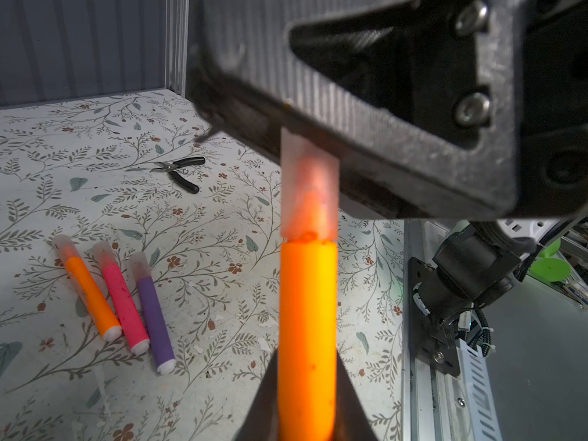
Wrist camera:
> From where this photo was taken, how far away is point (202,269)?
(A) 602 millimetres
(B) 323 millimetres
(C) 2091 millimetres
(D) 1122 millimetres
(B)
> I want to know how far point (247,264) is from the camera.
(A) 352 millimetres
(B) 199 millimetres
(A)
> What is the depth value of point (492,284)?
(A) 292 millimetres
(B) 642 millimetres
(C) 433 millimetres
(A)
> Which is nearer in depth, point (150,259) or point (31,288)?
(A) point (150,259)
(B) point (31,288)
(B)
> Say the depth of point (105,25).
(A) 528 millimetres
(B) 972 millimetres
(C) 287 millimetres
(A)
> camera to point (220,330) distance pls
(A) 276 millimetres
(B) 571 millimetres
(A)
